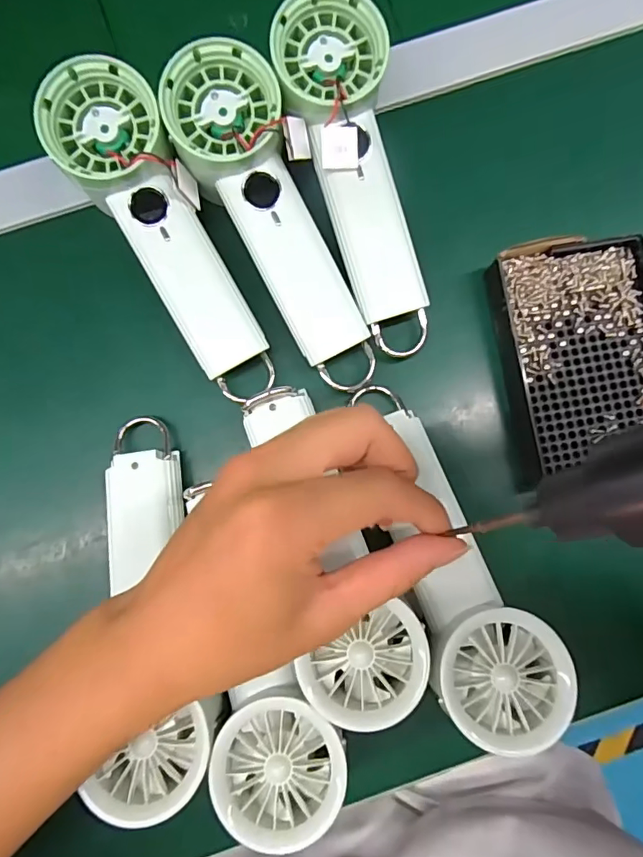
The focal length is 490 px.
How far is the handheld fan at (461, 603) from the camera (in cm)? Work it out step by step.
Edge pixels: (349, 402), (563, 734)
Actual span ≈ 21.1 cm
Span in the image = √((563 − 349)² + (734 − 402)²) = 395 px
Depth = focal length × actual span / span in the image = 490 × 21.1 / 395 = 26.2 cm
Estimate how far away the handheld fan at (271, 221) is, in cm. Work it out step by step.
Edge pixels: (185, 46), (372, 375)
Actual span ≈ 21.9 cm
Span in the image = √((372 − 185)² + (375 − 46)²) = 378 px
Depth = focal length × actual span / span in the image = 490 × 21.9 / 378 = 28.4 cm
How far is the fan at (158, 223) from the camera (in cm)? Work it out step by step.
Edge pixels: (69, 59), (218, 381)
Actual span ≈ 20.3 cm
Span in the image = √((218 − 69)² + (381 − 59)²) = 355 px
Depth = focal length × actual span / span in the image = 490 × 20.3 / 355 = 28.0 cm
